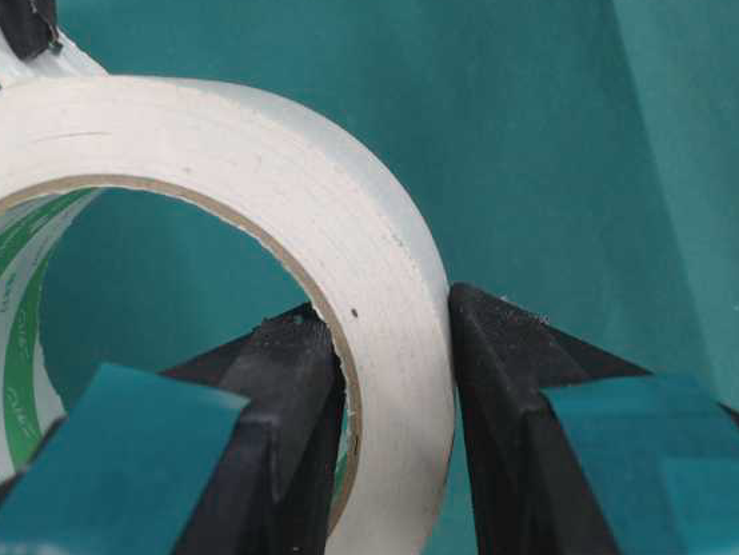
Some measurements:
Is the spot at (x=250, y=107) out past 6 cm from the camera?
Yes
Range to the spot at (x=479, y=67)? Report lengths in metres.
Around 0.27 m
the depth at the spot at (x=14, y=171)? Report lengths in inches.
Around 5 in
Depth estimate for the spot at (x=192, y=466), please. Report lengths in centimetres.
Around 8 cm
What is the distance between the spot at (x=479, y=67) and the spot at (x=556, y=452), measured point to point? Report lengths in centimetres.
Around 21 cm
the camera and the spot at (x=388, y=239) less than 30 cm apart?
Yes
